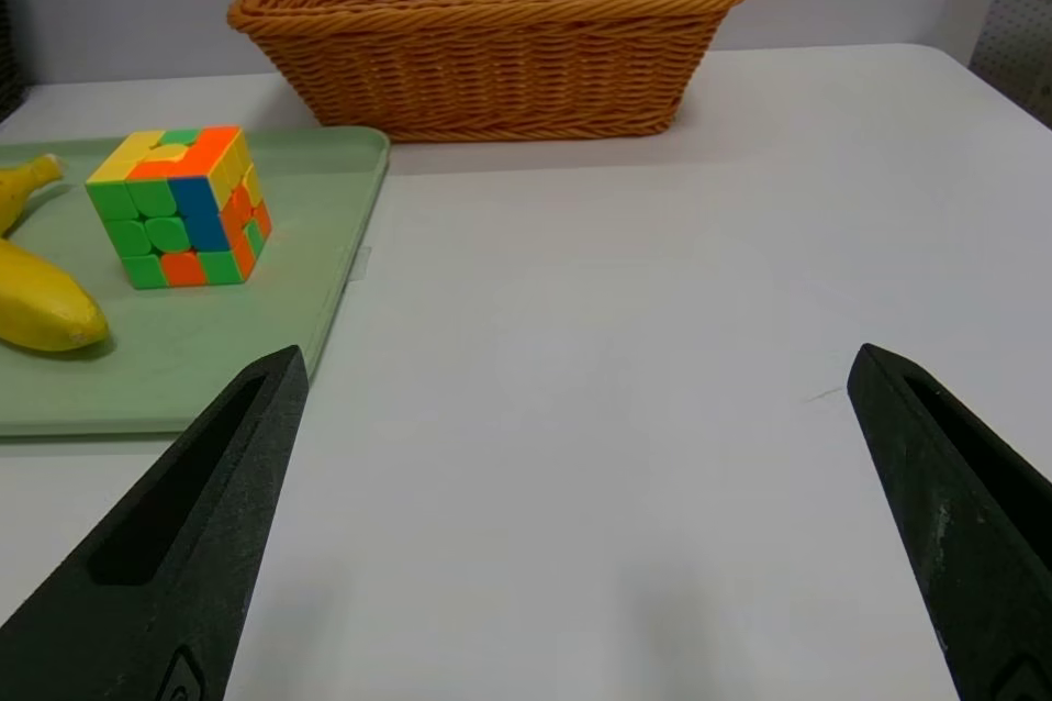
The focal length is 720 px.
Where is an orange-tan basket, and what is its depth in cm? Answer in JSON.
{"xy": [427, 68], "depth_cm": 41.2}
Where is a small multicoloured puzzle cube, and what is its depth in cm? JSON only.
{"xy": [174, 187], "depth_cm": 30.3}
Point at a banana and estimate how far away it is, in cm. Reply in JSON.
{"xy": [3, 288], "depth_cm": 28.8}
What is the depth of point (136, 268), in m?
0.331
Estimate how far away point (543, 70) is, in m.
0.412
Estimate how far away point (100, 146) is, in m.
0.455
